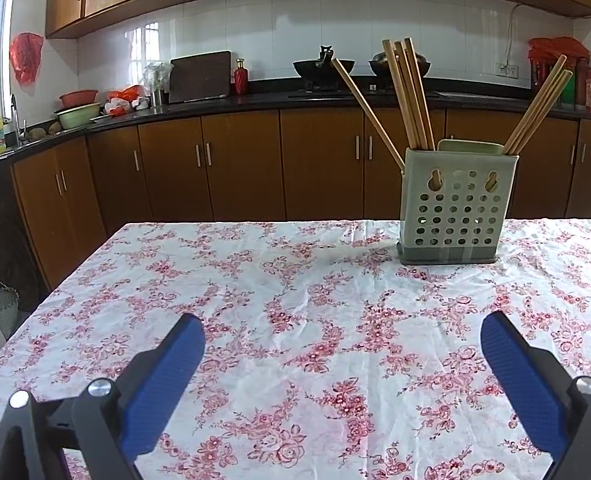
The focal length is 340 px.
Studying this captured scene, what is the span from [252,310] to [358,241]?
0.192 metres

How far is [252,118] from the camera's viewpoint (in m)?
1.471

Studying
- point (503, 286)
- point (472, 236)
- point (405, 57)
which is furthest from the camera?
point (472, 236)

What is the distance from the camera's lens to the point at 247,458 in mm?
192

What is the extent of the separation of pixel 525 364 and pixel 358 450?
0.526ft

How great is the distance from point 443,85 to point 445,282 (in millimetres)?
1882

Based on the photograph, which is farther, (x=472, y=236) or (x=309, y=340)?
(x=472, y=236)

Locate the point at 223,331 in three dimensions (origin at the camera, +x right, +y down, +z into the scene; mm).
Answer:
(-71, 88, 316)

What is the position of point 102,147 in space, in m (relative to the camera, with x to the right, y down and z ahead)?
(-1.112, -0.498, 1.628)

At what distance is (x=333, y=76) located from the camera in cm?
153.9

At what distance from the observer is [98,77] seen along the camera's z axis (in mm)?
2010

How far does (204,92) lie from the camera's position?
6.247ft

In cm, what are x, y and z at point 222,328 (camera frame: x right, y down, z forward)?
(-7.4, 8.7, 32.1)

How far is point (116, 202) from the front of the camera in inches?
69.50

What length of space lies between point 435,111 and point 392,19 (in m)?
0.802

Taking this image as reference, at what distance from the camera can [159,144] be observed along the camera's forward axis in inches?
62.12

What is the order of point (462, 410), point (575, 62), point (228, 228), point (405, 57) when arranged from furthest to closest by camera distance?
1. point (575, 62)
2. point (228, 228)
3. point (405, 57)
4. point (462, 410)

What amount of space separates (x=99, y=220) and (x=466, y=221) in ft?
6.593

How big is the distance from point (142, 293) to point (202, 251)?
116 mm

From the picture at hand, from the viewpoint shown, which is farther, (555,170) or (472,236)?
(555,170)

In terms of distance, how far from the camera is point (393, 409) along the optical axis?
0.219m

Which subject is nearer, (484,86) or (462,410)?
(462,410)

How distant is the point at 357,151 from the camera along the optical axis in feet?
4.866
